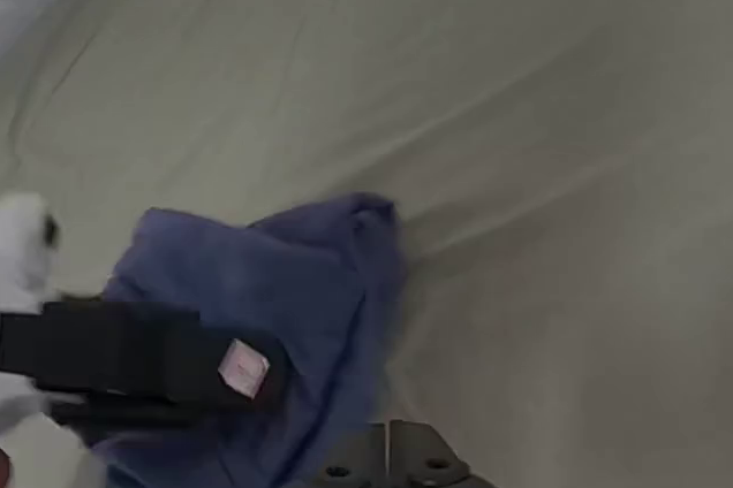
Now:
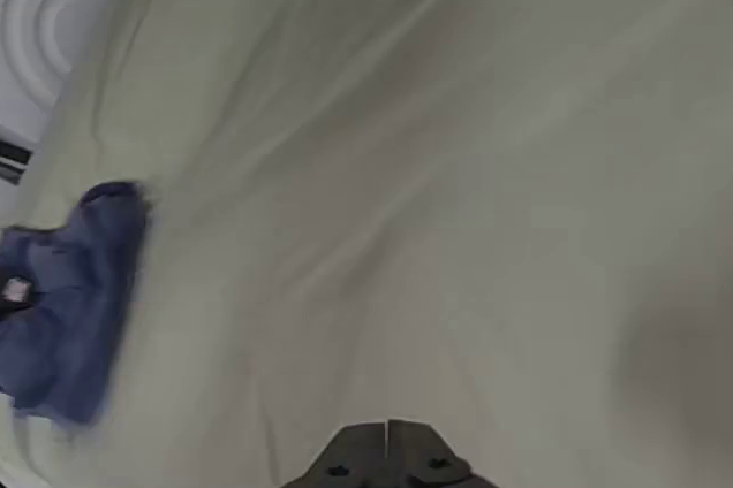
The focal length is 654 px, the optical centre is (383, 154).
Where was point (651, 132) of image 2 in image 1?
[536, 281]
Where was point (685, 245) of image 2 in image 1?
[547, 358]
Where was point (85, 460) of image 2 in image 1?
out of view
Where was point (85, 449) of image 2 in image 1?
out of view
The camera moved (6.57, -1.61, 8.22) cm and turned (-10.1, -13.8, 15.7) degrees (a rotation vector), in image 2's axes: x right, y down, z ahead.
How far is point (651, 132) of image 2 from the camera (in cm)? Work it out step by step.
In image 1: (536, 281)
Lens distortion: too large to triangulate
Depth ≈ 21.4 cm
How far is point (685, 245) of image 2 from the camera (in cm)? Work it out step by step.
In image 1: (547, 358)
Lens distortion: too large to triangulate
Depth ≈ 18.8 cm
